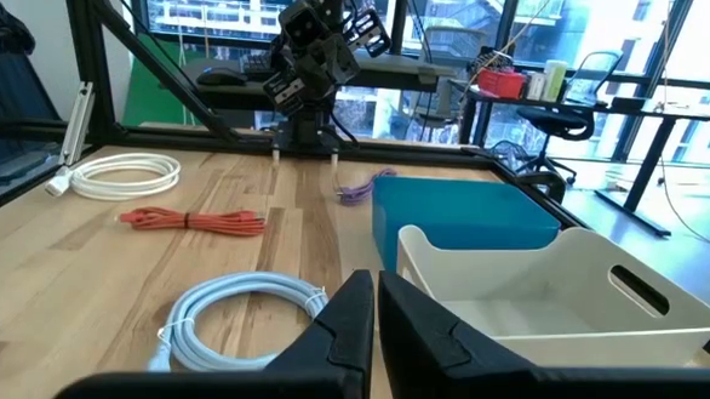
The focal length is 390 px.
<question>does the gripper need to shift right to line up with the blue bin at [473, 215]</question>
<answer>Yes</answer>
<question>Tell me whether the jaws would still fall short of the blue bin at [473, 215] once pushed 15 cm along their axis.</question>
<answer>Yes</answer>
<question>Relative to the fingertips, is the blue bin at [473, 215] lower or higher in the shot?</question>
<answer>Higher</answer>
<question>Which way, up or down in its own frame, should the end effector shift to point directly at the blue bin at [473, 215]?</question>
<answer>Down</answer>
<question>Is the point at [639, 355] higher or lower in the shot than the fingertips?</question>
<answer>Lower</answer>
